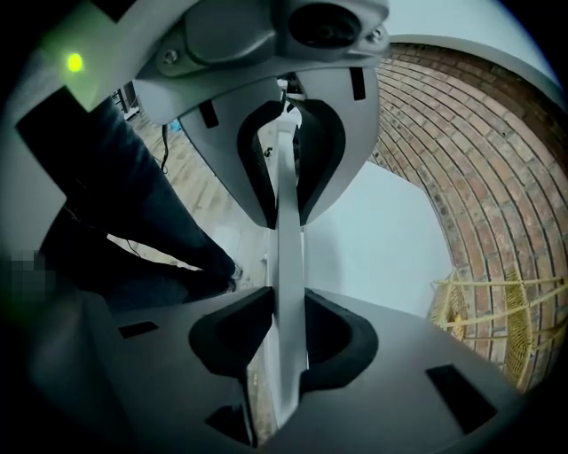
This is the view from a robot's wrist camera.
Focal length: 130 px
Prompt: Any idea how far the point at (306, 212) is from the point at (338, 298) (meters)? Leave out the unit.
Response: 0.067

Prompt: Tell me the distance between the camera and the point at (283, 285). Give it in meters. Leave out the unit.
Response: 0.094

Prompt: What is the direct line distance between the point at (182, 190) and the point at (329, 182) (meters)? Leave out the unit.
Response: 1.248

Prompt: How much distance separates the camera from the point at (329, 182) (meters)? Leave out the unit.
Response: 0.082

